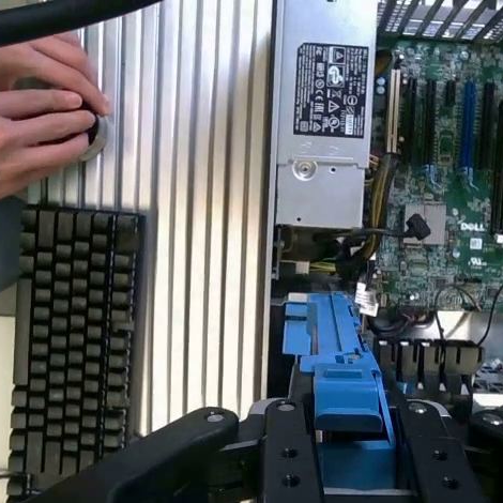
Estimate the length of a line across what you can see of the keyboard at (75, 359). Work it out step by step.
Real size ≈ 12.2 cm
Edges: (13, 356), (130, 363)
Size in pixels = √((130 - 13)² + (363 - 356)²) = 117 px
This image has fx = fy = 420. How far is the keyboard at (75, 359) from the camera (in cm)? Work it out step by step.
Depth = focal length × real size / size in pixels = 420 × 12.2 / 117 = 43.8 cm
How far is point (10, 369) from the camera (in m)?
0.552
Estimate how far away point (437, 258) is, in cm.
46.0
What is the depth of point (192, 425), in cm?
9.8
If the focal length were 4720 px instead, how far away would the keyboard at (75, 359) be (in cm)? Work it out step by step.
Depth = focal length × real size / size in pixels = 4720 × 12.2 / 117 = 492.2 cm
